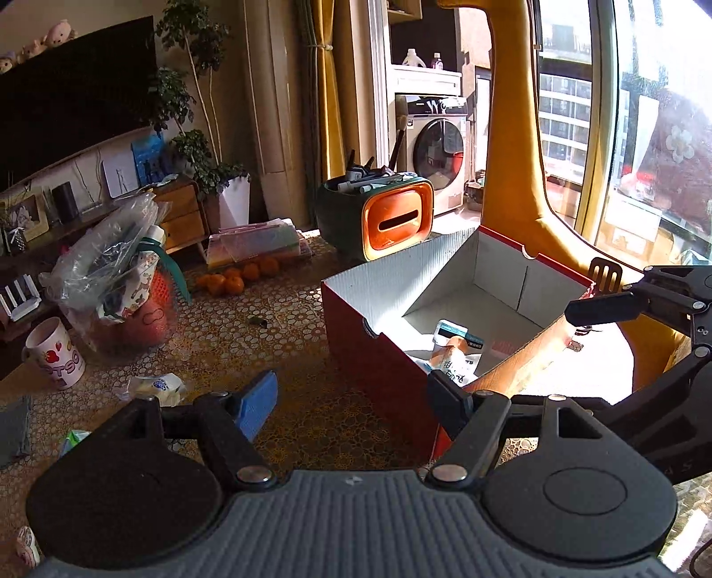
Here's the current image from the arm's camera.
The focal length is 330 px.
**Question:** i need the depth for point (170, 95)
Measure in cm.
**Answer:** The camera is 124.2 centimeters from point (170, 95).

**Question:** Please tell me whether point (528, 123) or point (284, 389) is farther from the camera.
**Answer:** The more distant is point (528, 123).

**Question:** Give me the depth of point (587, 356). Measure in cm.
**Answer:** It's roughly 38.2 centimeters from the lens.

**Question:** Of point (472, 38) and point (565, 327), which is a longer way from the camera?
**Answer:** That's point (472, 38).

